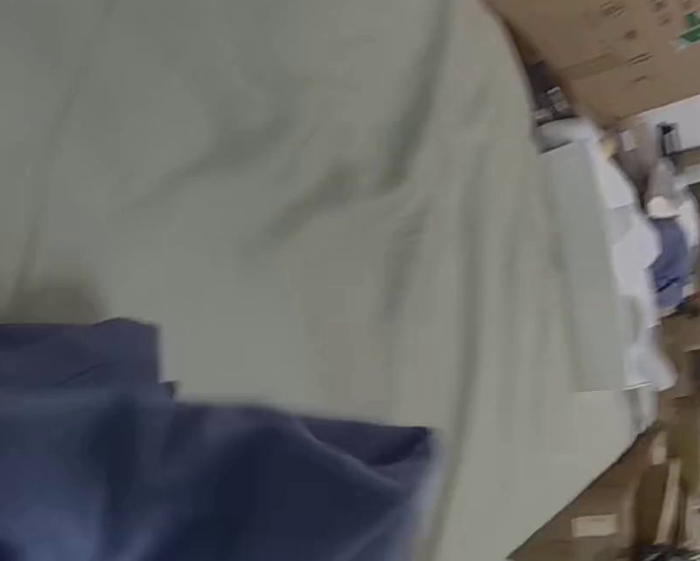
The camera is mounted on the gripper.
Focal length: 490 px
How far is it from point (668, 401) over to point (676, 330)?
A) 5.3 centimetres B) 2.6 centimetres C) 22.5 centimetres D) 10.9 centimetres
C) 22.5 centimetres
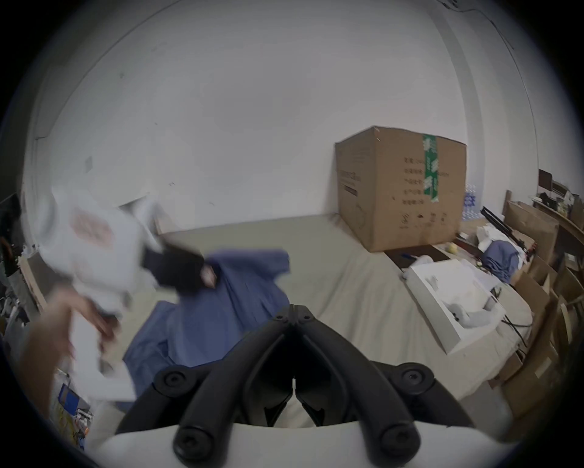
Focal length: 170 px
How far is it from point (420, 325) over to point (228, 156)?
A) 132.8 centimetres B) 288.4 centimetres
A) 132.8 centimetres
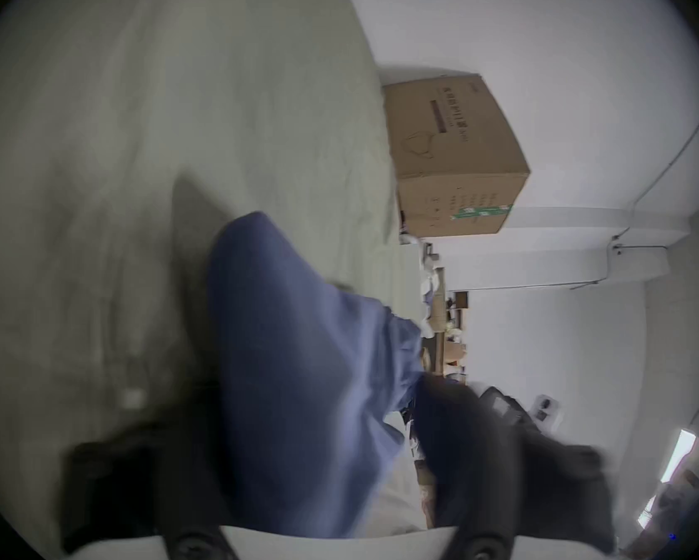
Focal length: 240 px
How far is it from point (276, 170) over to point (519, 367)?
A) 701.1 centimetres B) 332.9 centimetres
B) 332.9 centimetres
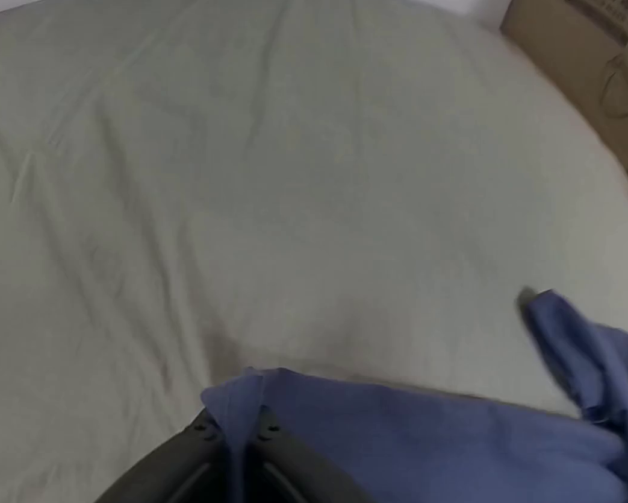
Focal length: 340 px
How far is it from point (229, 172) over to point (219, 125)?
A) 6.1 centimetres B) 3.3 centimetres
A) 6.1 centimetres
